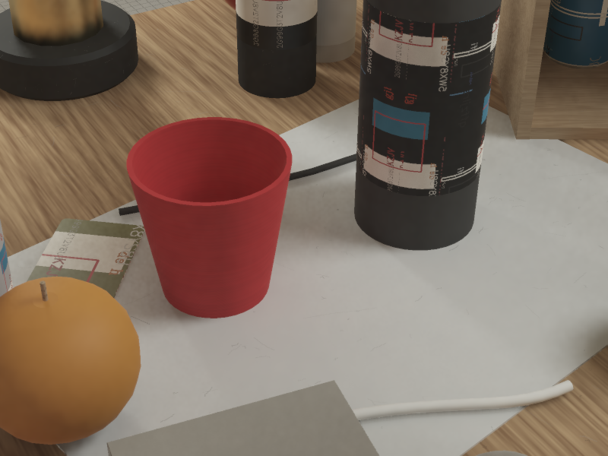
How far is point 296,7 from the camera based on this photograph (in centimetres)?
77.3

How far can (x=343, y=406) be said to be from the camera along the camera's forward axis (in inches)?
19.31

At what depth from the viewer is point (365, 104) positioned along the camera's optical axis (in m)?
0.63

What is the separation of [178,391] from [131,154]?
0.423 ft

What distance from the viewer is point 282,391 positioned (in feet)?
1.83

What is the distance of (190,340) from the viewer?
59.0 centimetres

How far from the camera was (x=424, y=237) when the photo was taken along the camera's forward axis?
0.65 m

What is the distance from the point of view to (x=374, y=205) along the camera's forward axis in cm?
65.3

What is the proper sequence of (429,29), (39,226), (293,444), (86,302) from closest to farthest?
(293,444) < (86,302) < (429,29) < (39,226)

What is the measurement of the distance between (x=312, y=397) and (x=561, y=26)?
0.44 m

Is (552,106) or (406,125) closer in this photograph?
(406,125)

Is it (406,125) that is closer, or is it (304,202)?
(406,125)

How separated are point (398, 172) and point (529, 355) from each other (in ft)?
0.42

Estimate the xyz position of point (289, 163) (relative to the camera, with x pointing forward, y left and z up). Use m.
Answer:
(0.577, 0.008, 0.034)

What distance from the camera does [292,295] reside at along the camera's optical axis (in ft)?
2.04

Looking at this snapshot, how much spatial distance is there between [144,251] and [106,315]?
0.15 metres

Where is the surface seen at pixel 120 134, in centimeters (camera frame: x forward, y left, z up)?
(76.8, 13.0, 6.6)
